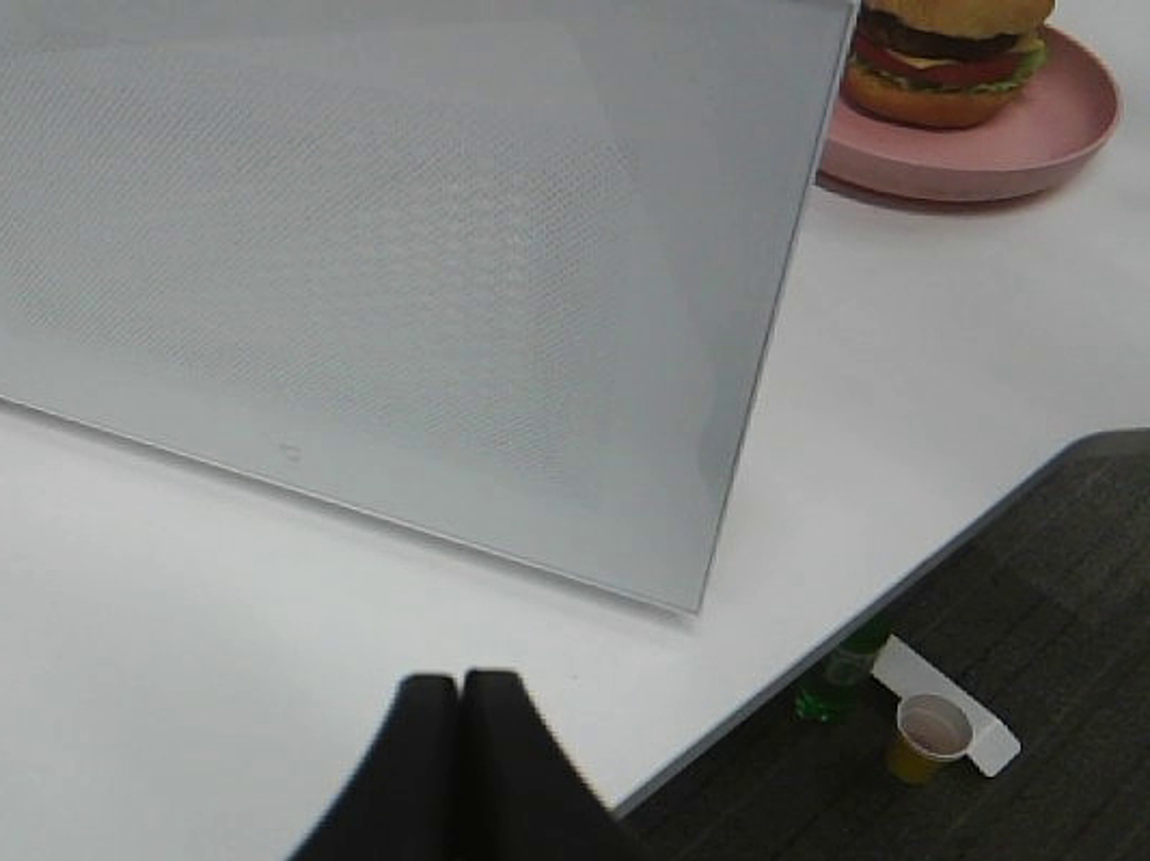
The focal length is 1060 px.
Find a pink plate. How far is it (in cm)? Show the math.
Position in the image: (1043, 139)
Edge pixels: (841, 179), (1114, 85)
Apparent size = sqrt((1114 - 841)^2 + (179 - 85)^2) = 289 px
Physical size ≈ 18.0 cm
Depth = focal length * physical size / apparent size = 1060 * 18.0 / 289 = 66.0 cm
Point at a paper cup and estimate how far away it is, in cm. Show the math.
Position in the image: (931, 723)
Edge pixels: (919, 784), (941, 698)
Apparent size = sqrt((941 - 919)^2 + (784 - 698)^2) = 89 px
Physical size ≈ 9.5 cm
Depth = focal length * physical size / apparent size = 1060 * 9.5 / 89 = 113.1 cm
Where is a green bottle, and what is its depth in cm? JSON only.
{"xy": [827, 691], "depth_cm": 118.2}
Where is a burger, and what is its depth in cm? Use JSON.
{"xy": [931, 63], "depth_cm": 61.8}
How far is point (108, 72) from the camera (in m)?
0.317
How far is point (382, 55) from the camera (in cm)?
27.3
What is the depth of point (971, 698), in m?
1.230
